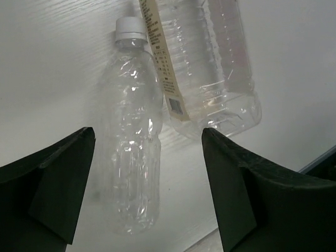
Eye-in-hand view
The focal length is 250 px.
Prompt: am I lined up on the larger bottle at 205,39 to within 0.032 m
Response: Nope.

Prompt: Along the approach direction, how far is the larger bottle at 205,39 past the fingertips?
Response: Roughly 0.113 m.

